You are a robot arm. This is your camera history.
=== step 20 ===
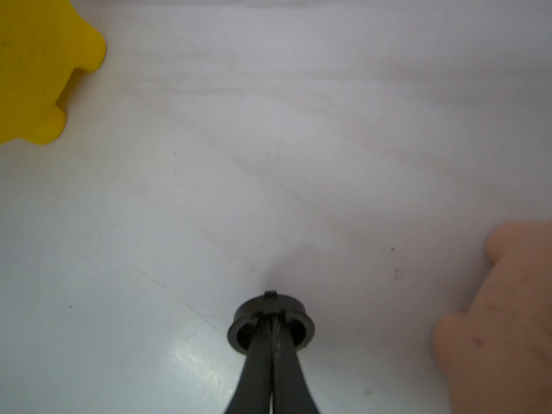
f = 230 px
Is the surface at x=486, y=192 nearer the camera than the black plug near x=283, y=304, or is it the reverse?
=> the black plug near x=283, y=304
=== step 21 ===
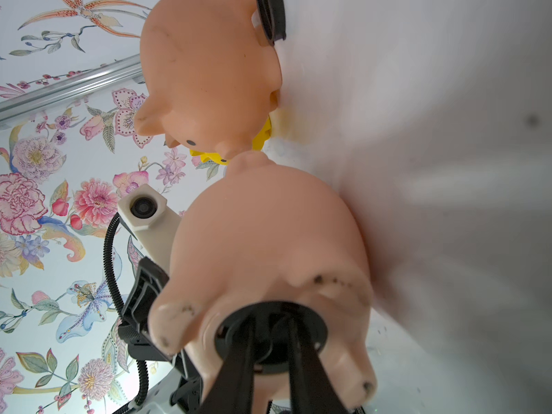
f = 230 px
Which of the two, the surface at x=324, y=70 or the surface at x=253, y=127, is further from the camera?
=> the surface at x=253, y=127
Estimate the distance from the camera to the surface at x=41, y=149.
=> 602mm
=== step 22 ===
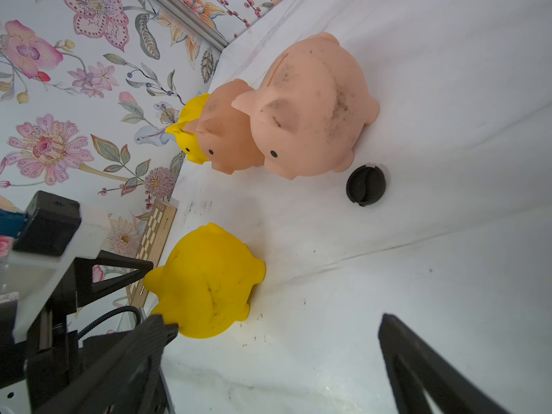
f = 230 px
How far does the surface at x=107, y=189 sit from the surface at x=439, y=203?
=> 738mm
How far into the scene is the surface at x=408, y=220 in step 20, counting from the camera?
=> 115mm
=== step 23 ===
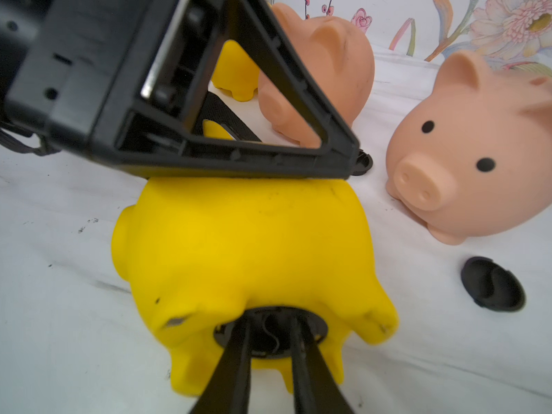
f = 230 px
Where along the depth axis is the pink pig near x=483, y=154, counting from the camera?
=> 131mm
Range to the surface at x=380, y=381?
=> 134mm
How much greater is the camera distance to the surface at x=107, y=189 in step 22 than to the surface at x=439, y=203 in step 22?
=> 451mm
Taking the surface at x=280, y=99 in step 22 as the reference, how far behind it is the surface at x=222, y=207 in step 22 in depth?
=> 228mm
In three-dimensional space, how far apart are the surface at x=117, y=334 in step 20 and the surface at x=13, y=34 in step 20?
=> 134mm
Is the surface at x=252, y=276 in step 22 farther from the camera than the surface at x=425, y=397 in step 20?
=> yes
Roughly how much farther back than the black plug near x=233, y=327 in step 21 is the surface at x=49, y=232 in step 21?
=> 515mm
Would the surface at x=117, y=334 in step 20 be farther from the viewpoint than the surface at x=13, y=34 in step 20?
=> yes
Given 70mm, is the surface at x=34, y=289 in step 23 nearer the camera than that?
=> no
